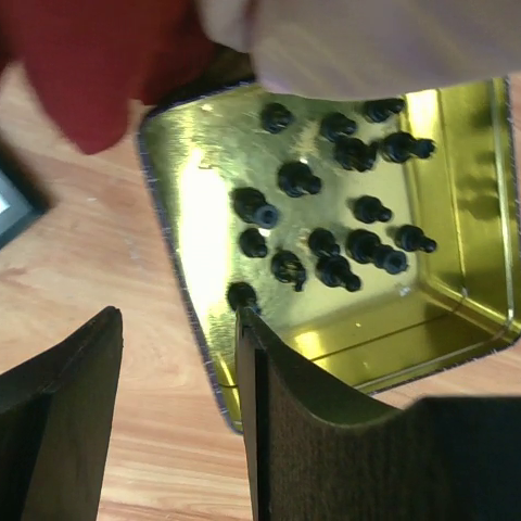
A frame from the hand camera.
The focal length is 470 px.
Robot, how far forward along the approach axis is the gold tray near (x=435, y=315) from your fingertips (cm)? 7.9 centimetres.
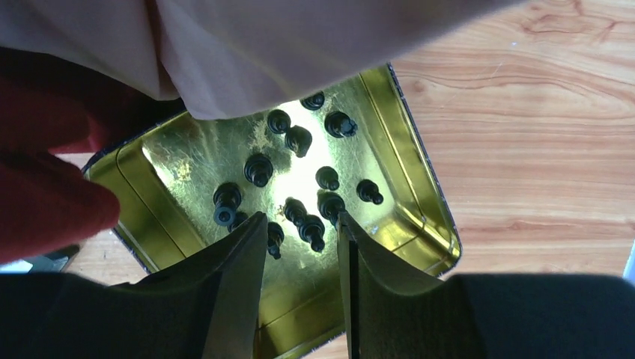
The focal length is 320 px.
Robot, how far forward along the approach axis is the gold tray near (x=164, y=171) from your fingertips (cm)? 5.8 centimetres.
